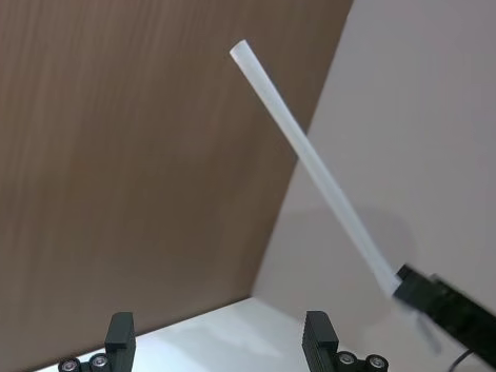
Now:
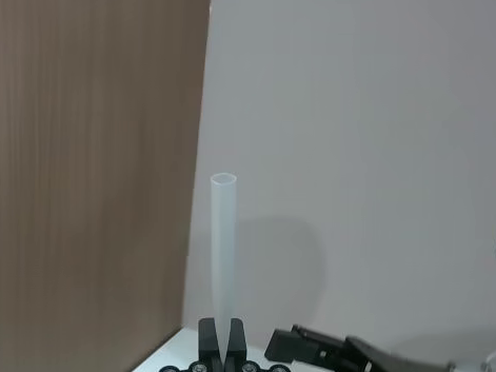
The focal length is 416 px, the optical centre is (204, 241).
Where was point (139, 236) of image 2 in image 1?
[238, 188]
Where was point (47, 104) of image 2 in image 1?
[195, 35]
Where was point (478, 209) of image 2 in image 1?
out of view
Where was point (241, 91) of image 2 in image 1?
[369, 74]
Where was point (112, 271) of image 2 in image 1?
[207, 211]
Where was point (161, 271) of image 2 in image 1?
[248, 231]
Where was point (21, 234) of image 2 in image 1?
[145, 144]
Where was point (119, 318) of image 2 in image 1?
[201, 259]
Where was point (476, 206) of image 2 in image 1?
out of view
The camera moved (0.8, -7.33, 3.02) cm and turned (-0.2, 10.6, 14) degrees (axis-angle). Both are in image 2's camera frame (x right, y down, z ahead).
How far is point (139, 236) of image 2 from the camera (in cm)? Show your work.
In image 1: (238, 188)
Lens distortion: small
Corrected for the turn = (238, 188) rotated by (0.2, -10.6, -14) degrees = (147, 189)
Shift in y = 189 − 236 = -47 px
Pixels from centre = 189 − 241 = -52 px
Depth = (focal length × move down − pixels from centre × move ahead) / shift = (416 × (-7.33) − (-52) × 3.02) / (-47) = (-3049.28 − (-157.04)) / (-47) = -2892.24 / (-47) = 61.5 cm
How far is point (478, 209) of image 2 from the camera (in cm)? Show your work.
In image 1: out of view, so can't triangulate
Depth ≈ 58.6 cm
